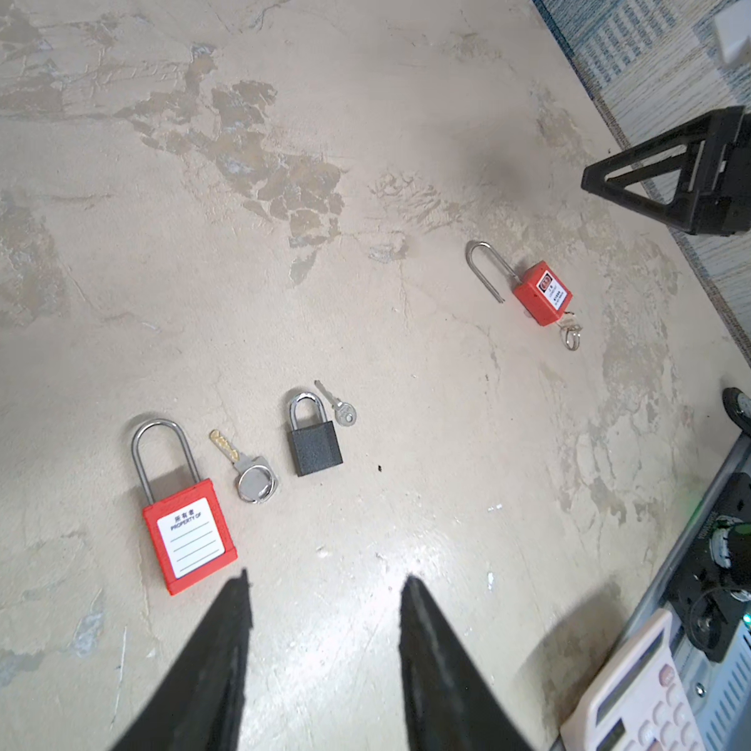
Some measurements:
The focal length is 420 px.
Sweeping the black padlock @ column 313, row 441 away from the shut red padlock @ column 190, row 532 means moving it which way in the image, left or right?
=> right
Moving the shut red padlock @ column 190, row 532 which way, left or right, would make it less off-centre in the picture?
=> right
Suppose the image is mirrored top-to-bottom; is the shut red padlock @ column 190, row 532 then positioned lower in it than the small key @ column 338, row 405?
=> no
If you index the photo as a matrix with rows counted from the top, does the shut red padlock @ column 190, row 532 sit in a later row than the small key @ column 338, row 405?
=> yes
